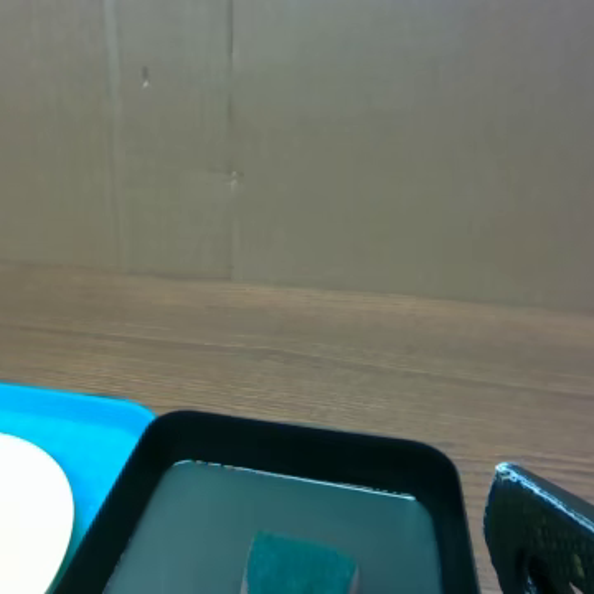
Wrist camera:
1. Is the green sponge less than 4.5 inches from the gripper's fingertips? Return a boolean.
False
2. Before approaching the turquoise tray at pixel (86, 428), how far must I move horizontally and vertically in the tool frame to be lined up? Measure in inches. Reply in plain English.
The gripper should go 4.2 inches to the left and 7.4 inches down.
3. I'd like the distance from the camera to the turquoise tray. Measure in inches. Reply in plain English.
Estimated at 15.8 inches.
